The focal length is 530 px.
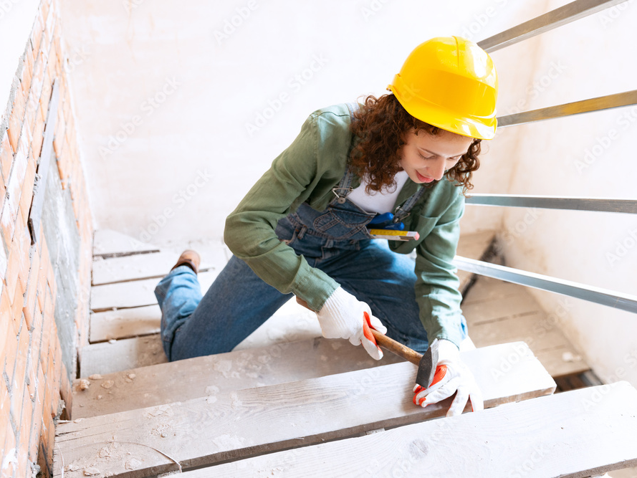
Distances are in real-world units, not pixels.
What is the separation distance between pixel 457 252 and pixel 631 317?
1053 millimetres

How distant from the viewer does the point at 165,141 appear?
103 inches

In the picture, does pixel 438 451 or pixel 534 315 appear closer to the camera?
pixel 438 451

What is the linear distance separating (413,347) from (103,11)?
187 centimetres

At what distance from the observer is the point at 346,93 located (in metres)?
2.68

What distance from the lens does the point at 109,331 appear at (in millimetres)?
2117

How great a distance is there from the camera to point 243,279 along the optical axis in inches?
67.9

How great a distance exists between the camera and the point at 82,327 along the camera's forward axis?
200cm

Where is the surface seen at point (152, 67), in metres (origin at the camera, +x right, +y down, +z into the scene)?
(-0.76, -0.79, 2.43)

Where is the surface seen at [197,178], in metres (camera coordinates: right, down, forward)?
(-0.63, -0.32, 2.77)

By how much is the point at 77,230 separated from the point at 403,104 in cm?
152

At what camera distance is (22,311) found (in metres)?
1.05

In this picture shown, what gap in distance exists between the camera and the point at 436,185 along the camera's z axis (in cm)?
157

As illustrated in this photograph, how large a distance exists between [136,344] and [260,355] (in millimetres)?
628

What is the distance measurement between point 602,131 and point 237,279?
189 centimetres

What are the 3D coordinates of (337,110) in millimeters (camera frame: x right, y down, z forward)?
(52, -358, 1465)

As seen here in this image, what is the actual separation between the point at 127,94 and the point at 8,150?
1.56 m

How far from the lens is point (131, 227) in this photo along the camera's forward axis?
2826 millimetres

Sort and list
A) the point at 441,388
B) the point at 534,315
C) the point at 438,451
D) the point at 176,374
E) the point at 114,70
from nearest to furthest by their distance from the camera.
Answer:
the point at 438,451
the point at 441,388
the point at 176,374
the point at 114,70
the point at 534,315

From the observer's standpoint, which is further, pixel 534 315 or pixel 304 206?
pixel 534 315

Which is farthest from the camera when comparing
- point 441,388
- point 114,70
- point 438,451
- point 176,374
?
point 114,70

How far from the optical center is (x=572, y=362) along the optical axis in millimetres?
2898

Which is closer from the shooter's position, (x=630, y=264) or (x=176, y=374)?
(x=176, y=374)
